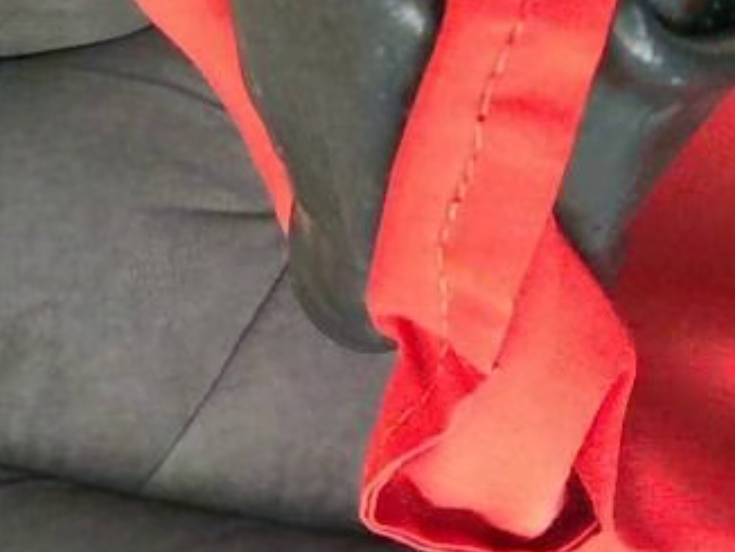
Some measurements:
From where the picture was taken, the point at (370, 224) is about 2.6 inches away.
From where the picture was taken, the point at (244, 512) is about 21.3 inches away.
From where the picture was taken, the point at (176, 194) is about 20.5 inches away.
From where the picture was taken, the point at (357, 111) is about 2.4 inches away.
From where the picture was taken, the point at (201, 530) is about 20.4 inches away.
